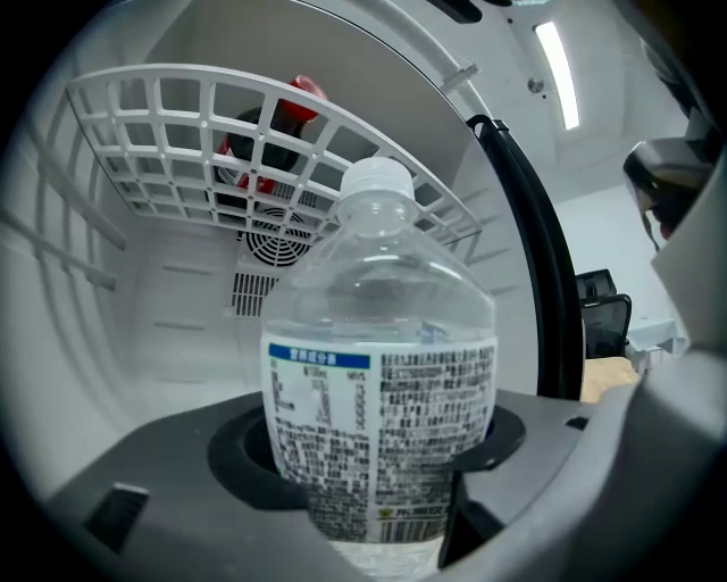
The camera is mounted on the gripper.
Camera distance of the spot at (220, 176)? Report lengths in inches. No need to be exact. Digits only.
4
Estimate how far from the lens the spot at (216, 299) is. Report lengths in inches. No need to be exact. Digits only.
6
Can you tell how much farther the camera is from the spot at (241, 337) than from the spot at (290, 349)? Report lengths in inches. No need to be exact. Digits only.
4
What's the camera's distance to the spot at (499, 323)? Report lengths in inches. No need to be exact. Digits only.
6
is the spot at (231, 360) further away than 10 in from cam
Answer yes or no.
no
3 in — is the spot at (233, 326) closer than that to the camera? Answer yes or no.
no
